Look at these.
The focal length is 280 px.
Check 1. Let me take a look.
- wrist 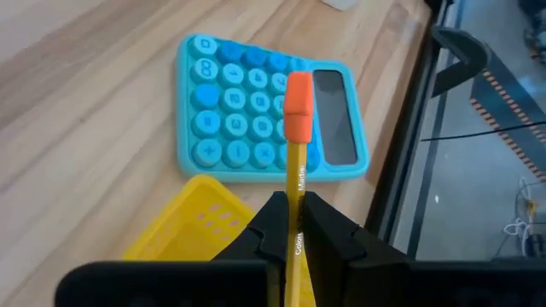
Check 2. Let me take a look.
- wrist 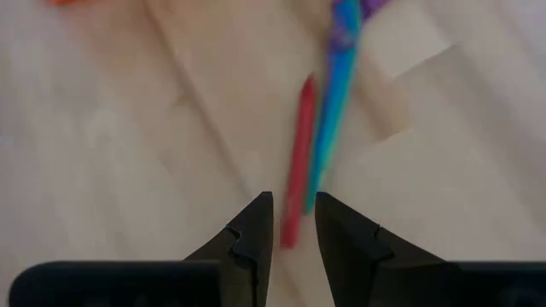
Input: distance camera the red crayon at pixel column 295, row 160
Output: 5.4 inches
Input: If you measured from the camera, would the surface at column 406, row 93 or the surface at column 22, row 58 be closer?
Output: the surface at column 406, row 93
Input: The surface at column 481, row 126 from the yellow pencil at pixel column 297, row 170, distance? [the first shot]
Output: 98.9 inches
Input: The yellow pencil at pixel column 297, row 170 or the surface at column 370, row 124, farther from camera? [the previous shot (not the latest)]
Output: the surface at column 370, row 124
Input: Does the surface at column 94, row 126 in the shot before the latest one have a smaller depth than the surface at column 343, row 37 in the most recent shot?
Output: no
